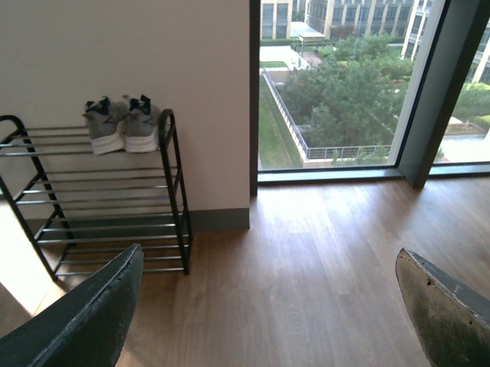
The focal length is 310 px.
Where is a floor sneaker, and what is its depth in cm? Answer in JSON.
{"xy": [104, 115], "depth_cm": 81.1}
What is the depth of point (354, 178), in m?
1.580
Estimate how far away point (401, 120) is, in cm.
152.4
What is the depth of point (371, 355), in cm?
82.4
